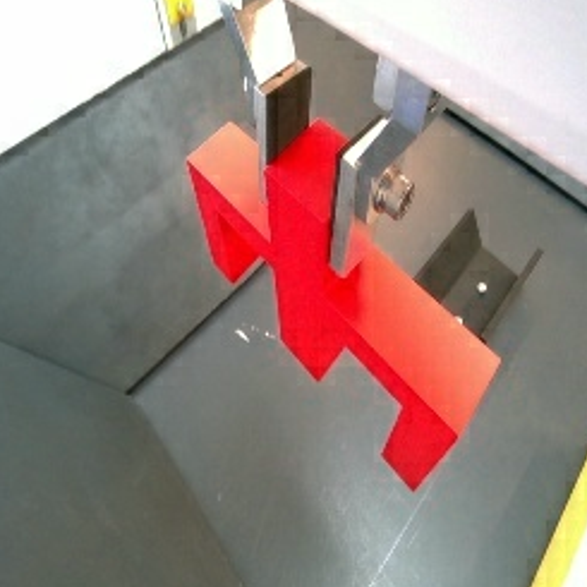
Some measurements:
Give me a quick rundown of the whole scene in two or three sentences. Two metal gripper fingers are holding a red block with legs and a raised middle section. Below it is a dark grey surface with sloping dark panels to the left. A dark channel-shaped bracket sits on the right, and bits of yellow show at the edges.
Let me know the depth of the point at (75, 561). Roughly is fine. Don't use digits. Twenty-five centimetres
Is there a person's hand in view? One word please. No
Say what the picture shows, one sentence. A gripper holds a red, angular block above a dark grey surface, with a dark bracket nearby.
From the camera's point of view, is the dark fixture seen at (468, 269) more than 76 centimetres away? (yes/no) No
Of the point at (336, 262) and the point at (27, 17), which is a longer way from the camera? The point at (27, 17)
